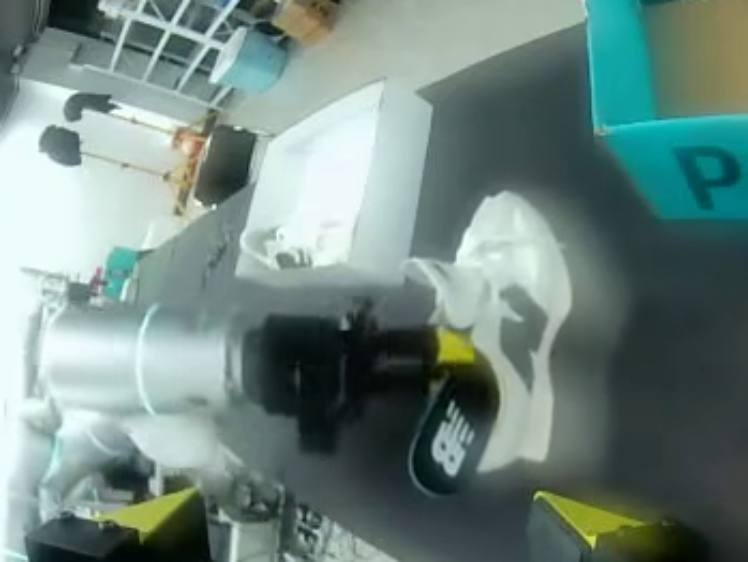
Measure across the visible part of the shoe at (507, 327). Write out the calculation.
Physical size ≈ 23.5 cm
Endpoints: (470, 224), (550, 442)
Apparent size = sqrt((550 - 470)^2 + (442 - 224)^2) = 232 px
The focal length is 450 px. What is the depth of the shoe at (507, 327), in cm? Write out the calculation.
Distance = focal length * physical size / apparent size = 450 * 23.5 / 232 = 45.6 cm
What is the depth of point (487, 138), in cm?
54.1
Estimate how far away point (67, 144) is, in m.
3.39
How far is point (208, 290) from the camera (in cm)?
126.9
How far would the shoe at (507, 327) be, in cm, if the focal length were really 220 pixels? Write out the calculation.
Distance = focal length * physical size / apparent size = 220 * 23.5 / 232 = 22.3 cm
